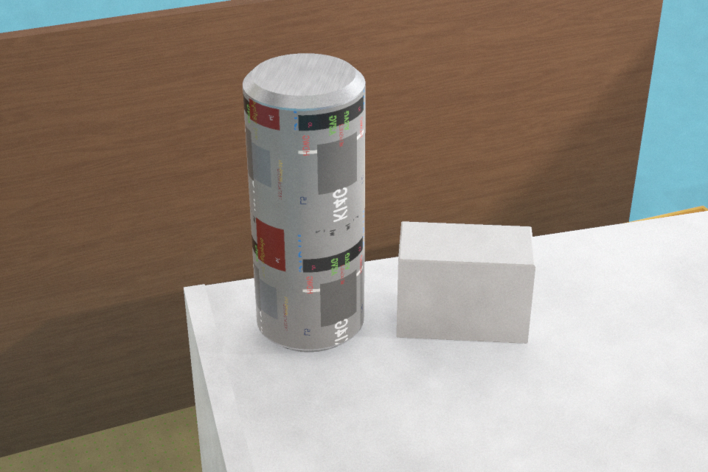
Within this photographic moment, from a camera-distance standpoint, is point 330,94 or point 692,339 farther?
point 692,339

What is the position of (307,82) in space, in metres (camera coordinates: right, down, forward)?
(-0.020, -0.065, 0.464)

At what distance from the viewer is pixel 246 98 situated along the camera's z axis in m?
0.47

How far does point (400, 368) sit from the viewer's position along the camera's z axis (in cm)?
51.3

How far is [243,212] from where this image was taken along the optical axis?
1399 millimetres

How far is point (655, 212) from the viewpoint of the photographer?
2859 mm

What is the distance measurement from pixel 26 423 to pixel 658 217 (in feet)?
2.80

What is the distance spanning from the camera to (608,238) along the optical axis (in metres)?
0.61

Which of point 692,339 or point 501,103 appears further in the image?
point 501,103

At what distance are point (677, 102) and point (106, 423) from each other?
2.46 meters

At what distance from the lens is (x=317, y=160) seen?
1.524 ft

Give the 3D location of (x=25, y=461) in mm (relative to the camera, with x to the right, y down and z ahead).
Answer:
(-352, 242, 1174)

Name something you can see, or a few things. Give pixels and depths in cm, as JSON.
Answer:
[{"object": "can", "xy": [307, 198], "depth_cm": 47.4}]

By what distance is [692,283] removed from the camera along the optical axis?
572 millimetres

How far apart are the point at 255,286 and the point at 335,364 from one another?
53mm

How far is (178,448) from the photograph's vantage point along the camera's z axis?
1.19 metres

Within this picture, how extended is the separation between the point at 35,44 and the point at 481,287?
0.82 metres

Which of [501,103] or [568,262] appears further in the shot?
[501,103]
